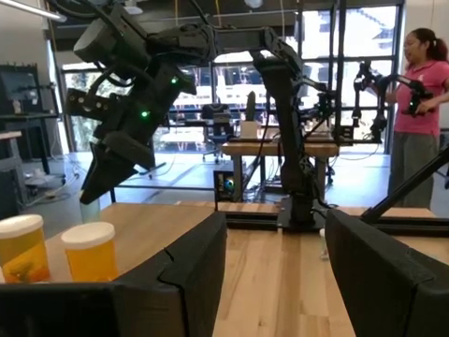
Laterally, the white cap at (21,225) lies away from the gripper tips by 242 mm left.
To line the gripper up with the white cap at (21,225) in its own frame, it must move 101 mm down.
